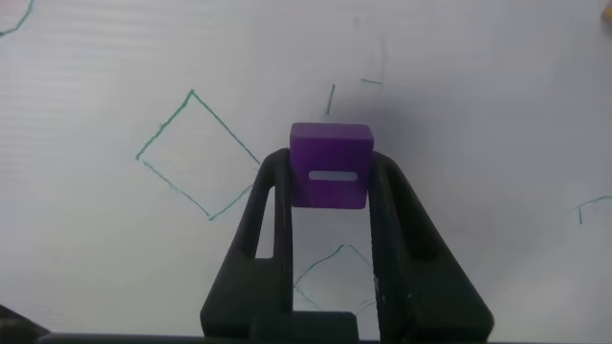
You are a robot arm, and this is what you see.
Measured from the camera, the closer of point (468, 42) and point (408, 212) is point (408, 212).
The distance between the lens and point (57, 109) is 13.6 centimeters.
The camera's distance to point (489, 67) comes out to 12.7 centimeters.
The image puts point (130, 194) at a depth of 15.8 centimeters.
